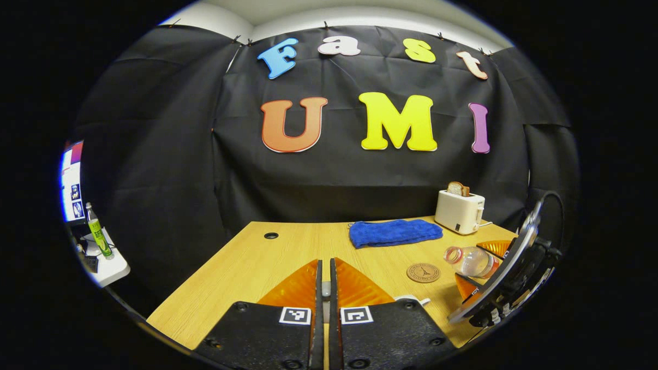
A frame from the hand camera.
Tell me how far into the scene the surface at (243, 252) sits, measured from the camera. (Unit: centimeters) about 43.7 cm
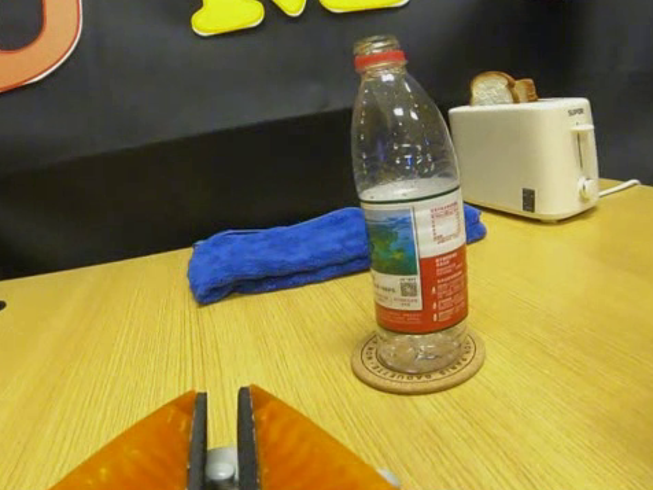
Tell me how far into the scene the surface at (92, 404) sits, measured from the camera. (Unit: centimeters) about 24.8 cm
